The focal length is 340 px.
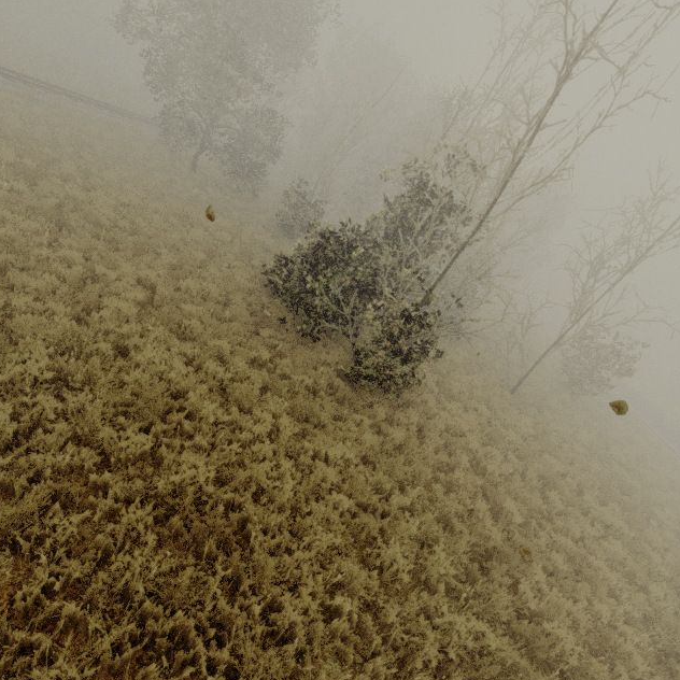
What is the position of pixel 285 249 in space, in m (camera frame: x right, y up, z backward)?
(-2.82, 4.71, -17.83)

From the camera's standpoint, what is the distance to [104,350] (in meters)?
6.55

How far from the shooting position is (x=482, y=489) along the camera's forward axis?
929 centimetres

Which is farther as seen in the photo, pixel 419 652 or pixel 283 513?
pixel 283 513

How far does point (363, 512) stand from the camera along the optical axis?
20.0 feet

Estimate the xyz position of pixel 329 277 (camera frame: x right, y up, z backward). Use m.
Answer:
(-0.29, 1.76, -9.64)

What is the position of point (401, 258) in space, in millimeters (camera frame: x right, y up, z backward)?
(2056, 2708, -11484)

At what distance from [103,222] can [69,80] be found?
32.4m

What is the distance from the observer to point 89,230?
9.89 meters

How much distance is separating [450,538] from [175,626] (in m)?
4.79

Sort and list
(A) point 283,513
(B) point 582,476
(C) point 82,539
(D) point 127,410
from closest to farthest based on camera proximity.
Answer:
(C) point 82,539 → (A) point 283,513 → (D) point 127,410 → (B) point 582,476

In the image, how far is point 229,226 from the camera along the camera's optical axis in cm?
1651

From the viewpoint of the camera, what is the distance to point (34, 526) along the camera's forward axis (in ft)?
12.8

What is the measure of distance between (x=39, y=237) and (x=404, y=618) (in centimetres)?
1136

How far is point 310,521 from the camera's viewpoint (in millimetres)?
5443

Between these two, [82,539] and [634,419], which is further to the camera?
[634,419]

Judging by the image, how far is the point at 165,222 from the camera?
1368 cm

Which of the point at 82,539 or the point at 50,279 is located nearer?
the point at 82,539

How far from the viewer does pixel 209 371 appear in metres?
7.22

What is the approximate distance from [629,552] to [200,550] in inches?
448

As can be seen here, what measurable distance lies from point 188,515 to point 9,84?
27508 millimetres

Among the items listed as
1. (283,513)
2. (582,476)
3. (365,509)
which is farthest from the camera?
(582,476)

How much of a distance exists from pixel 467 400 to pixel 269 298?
8.10 metres
